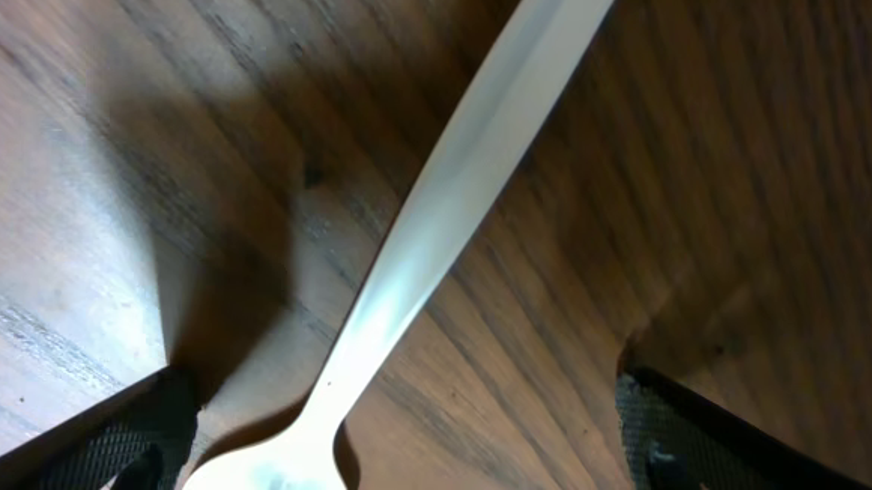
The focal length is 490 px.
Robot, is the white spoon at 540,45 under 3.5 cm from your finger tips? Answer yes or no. No.
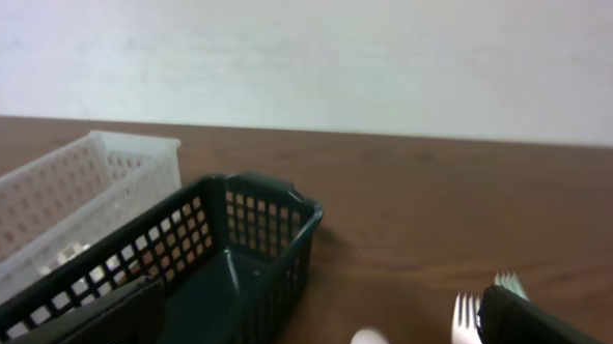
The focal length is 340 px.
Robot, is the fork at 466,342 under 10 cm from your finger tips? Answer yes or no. No.
